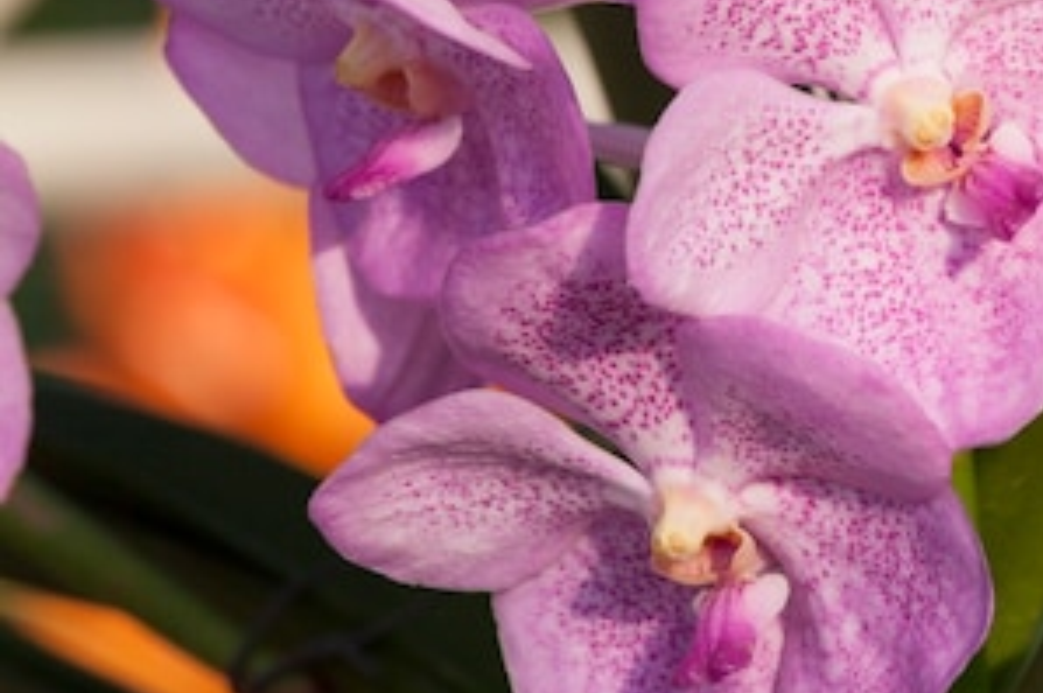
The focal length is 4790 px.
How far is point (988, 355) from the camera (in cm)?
64.1
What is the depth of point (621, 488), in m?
0.670
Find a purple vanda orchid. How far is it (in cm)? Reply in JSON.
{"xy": [673, 526], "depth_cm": 65.3}
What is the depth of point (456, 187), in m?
0.698
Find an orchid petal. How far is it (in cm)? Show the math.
Location: (470, 491)
Edges: (313, 512), (638, 474)
Span in pixels = sqrt((638 - 313)**2 + (512 - 474)**2) = 327 px
Physical span ~ 4.6 cm
Distance from the camera = focal length * physical span / span in pixels = 4790 * 4.6 / 327 = 67.4 cm
